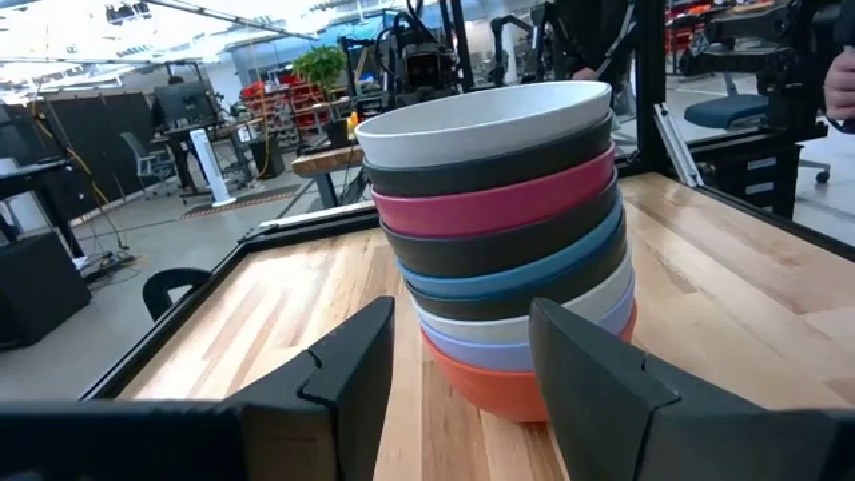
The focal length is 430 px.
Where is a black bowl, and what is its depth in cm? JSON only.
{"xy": [505, 169], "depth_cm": 20.2}
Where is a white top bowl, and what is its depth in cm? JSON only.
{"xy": [482, 128], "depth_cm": 19.4}
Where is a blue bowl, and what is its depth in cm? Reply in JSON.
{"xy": [461, 287], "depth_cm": 23.8}
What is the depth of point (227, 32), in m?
5.006
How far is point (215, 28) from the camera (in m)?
4.969
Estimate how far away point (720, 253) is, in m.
0.458
